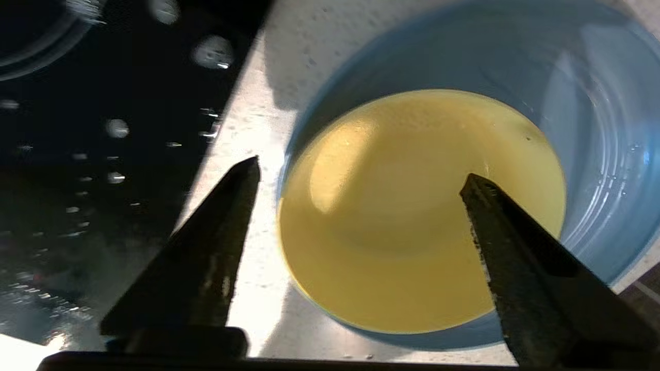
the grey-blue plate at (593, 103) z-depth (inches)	6
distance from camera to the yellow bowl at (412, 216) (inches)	7
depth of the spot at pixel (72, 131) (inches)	7
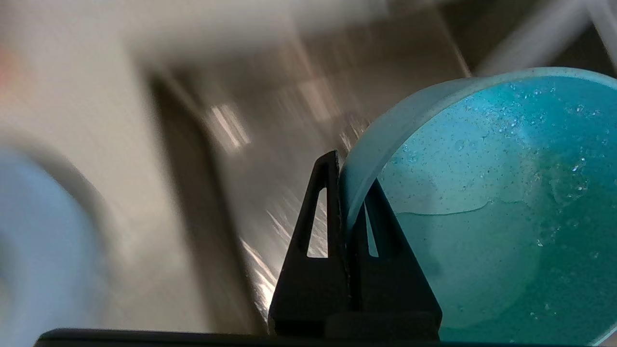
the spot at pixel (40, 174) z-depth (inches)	10
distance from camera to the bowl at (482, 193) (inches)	6
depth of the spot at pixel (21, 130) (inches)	11
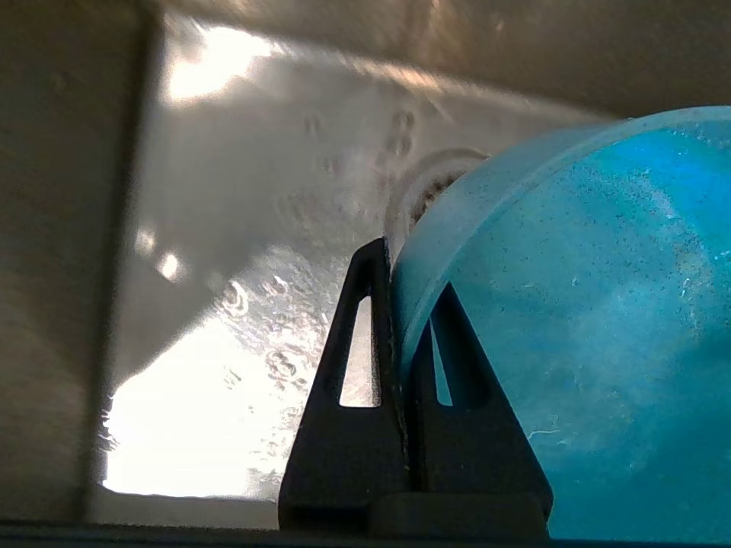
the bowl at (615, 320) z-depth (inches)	6
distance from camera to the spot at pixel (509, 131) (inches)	15
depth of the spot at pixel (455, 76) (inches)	14
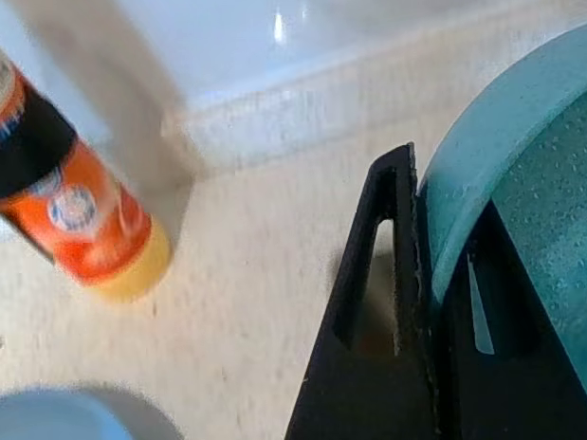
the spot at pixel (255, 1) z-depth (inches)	14
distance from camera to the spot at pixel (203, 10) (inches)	14
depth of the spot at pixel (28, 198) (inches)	13
